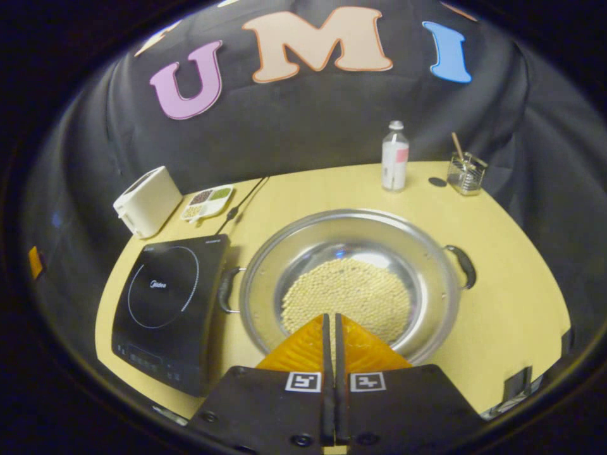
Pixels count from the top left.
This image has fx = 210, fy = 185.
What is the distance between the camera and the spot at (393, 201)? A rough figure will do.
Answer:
That's 17 in.
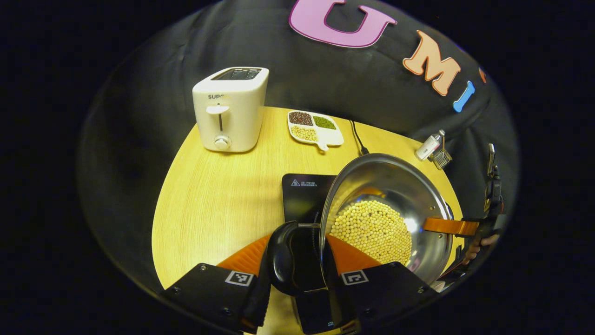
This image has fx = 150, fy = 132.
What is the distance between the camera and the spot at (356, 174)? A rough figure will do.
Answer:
That's 7 in.
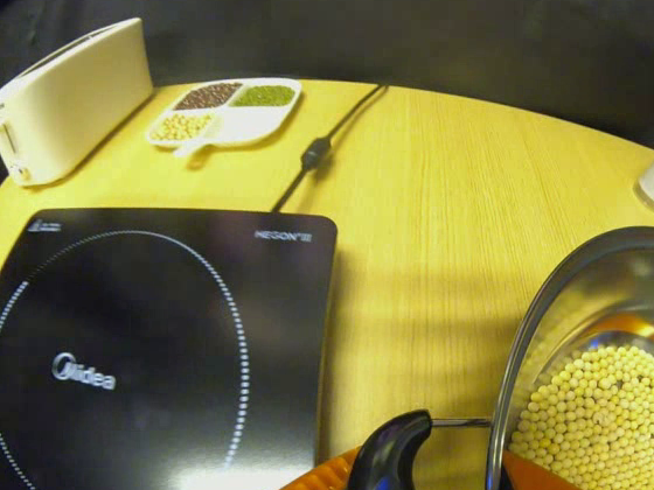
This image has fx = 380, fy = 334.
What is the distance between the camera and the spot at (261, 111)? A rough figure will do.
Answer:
That's 15 in.
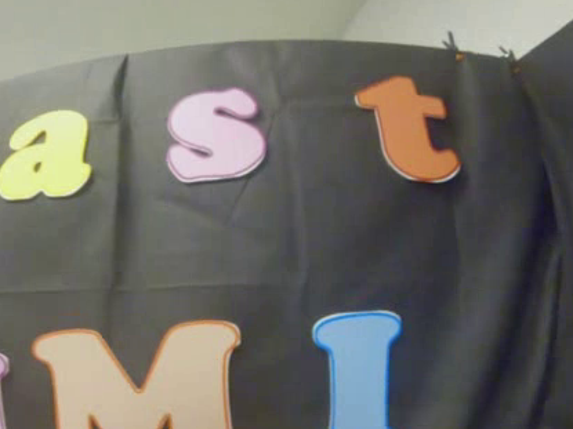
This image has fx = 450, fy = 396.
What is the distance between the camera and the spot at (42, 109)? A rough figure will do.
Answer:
That's 35 in.
